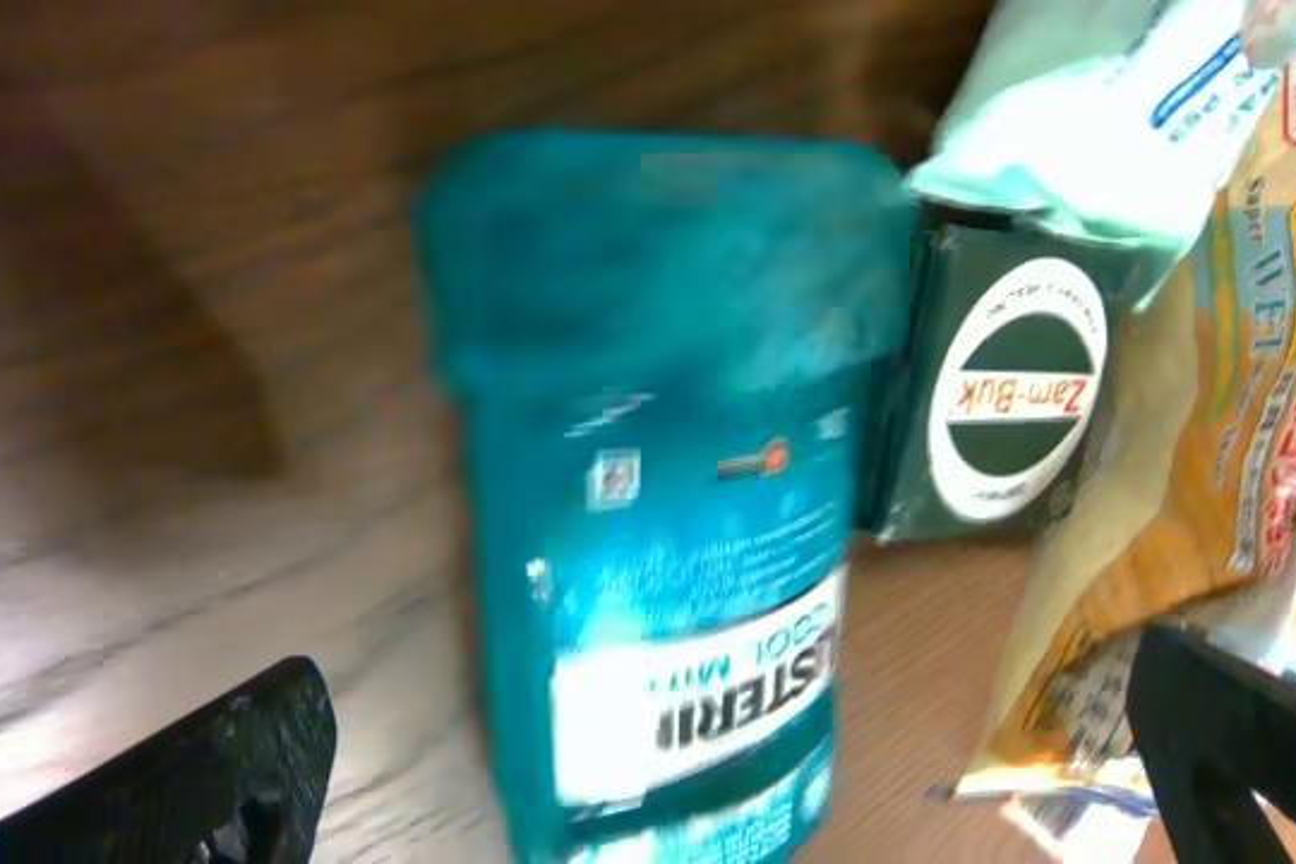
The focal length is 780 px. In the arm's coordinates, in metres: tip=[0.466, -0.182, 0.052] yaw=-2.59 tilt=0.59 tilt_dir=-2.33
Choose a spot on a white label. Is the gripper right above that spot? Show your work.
White label: pixel (610, 481)
Spot straight below the gripper: (613, 619)
Gap right in the picture ≈ 0.001 m
Gap up in the picture ≈ 0.022 m
Picture right, in the arm's axes = (cos(yaw), sin(yaw)) = (cos(-2.59), sin(-2.59)) = (-0.852, -0.524)
Picture up, in the arm's axes = (-sin(yaw), cos(yaw)) = (0.524, -0.852)
Move = gap right × picture right + gap up × picture up = 0.001 × (-0.852, -0.524) + 0.022 × (0.524, -0.852) = (0.011, -0.019) m
Goal = tip + move = (0.466, -0.182) + (0.011, -0.019) = (0.477, -0.201) m
Length of the move = √(0.011² + (-0.019)²) = 0.022 m
Lined up (within 0.02 m)? 0.022 ≥ 0.02, so no
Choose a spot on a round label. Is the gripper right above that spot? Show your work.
Round label: pixel (1004, 382)
Spot straight below the gripper: (613, 619)
Gap right in the picture ≈ 0.092 m
Gap up in the picture ≈ 0.024 m
Picture right, in the arm's axes = (cos(yaw), sin(yaw)) = (cos(-2.59), sin(-2.59)) = (-0.852, -0.524)
Picture up, in the arm's axes = (-sin(yaw), cos(yaw)) = (0.524, -0.852)
Move = gap right × picture right + gap up × picture up = 0.092 × (-0.852, -0.524) + 0.024 × (0.524, -0.852) = (-0.066, -0.069) m
Goal = tip + move = (0.466, -0.182) + (-0.066, -0.069) = (0.400, -0.251) m
Length of the move = √((-0.066)² + (-0.069)²) = 0.095 m
Lined up (within 0.02 m)? 0.095 ≥ 0.02, so no
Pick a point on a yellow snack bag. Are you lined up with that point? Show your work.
Yellow snack bag: pixel (1294, 411)
Spot straight below the gripper: (613, 619)
Gap right in the picture ≈ 0.132 m
Gap up in the picture ≈ 0.021 m
Picture right, in the arm's axes = (cos(yaw), sin(yaw)) = (cos(-2.59), sin(-2.59)) = (-0.852, -0.524)
Picture up, in the arm's axes = (-sin(yaw), cos(yaw)) = (0.524, -0.852)
Move = gap right × picture right + gap up × picture up = 0.132 × (-0.852, -0.524) + 0.021 × (0.524, -0.852) = (-0.101, -0.087) m
Goal = tip + move = (0.466, -0.182) + (-0.101, -0.087) = (0.365, -0.269) m
Length of the move = √((-0.101)² + (-0.087)²) = 0.133 m
Lined up (within 0.02 m)? 0.133 ≥ 0.02, so no
